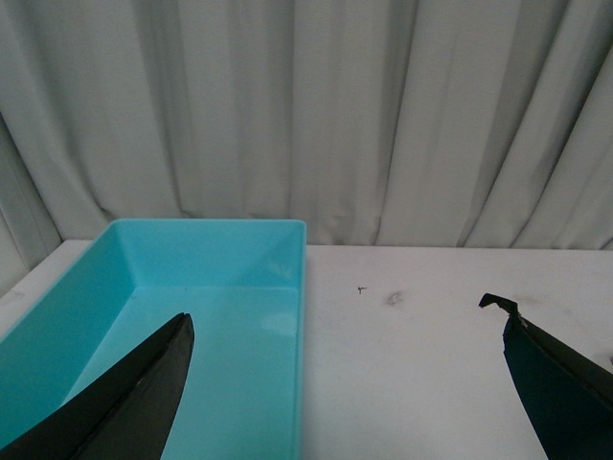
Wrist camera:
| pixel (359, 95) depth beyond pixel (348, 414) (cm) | 10 |
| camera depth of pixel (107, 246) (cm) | 46 |
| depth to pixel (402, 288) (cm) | 52 |
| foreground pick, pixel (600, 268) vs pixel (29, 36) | pixel (29, 36) |
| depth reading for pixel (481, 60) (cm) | 43 |
